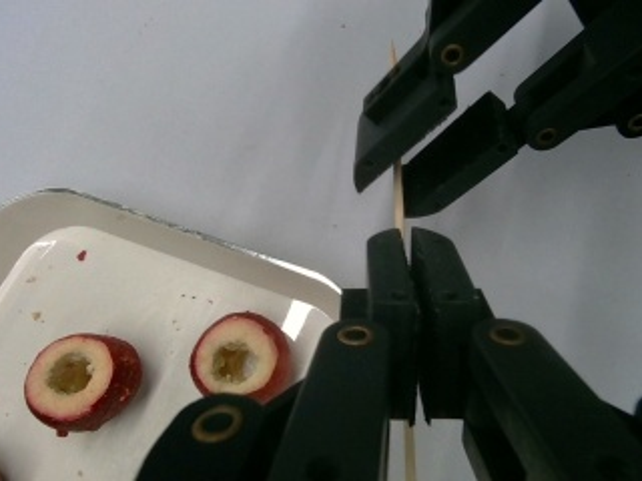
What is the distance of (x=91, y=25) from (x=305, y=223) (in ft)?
0.496

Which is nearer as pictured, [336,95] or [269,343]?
[269,343]

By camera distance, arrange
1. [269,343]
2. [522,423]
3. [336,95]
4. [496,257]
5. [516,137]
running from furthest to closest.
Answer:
[336,95] > [496,257] > [269,343] > [516,137] > [522,423]

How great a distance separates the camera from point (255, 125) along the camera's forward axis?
0.192 metres

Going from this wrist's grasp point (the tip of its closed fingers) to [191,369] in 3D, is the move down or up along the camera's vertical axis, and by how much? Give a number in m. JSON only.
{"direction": "down", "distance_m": 0.032}

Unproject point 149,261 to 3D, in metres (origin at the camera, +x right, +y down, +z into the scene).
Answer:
(-0.065, 0.008, 0.172)

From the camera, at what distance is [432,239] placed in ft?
0.307

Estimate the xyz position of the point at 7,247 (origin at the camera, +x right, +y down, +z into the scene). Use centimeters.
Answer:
(-11.6, 0.3, 17.2)

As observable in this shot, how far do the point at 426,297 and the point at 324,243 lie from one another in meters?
0.094

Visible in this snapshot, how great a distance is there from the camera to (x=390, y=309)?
2.95 inches

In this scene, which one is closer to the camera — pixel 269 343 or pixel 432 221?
pixel 269 343

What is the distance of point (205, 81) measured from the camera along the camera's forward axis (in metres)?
0.203

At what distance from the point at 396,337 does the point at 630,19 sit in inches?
3.41

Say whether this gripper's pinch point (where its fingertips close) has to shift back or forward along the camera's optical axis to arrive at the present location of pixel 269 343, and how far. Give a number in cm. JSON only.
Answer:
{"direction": "forward", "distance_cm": 2.5}

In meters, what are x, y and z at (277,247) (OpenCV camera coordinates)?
(-0.016, 0.003, 0.172)

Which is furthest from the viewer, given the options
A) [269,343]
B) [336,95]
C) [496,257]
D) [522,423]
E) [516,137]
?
[336,95]

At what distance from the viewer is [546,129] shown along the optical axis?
0.350ft

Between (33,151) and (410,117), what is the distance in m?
0.170

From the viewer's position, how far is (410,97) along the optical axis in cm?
11.6

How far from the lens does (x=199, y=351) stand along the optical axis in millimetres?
137

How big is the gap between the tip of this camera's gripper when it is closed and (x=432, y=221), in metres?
0.064

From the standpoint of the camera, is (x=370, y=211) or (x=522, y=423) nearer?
(x=522, y=423)

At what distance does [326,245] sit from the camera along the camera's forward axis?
0.170m

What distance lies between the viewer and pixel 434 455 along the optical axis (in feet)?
0.459

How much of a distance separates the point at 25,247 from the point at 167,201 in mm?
54

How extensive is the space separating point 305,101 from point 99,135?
0.091m

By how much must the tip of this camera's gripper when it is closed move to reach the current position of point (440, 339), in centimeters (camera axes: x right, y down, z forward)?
(0.0, 0.9, -3.9)
